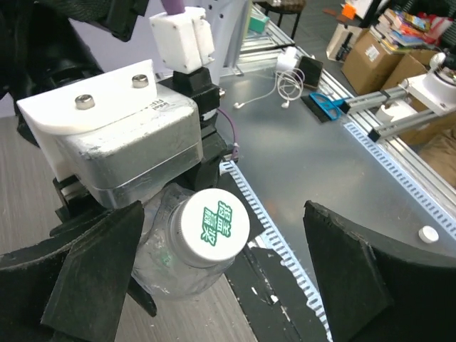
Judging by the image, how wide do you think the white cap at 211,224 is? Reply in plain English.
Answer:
A gripper closing on the white cap at 211,224 needs an opening of about 3.2 centimetres.
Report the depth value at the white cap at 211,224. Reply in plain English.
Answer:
In this image, the depth of the white cap at 211,224 is roughly 10.7 centimetres.
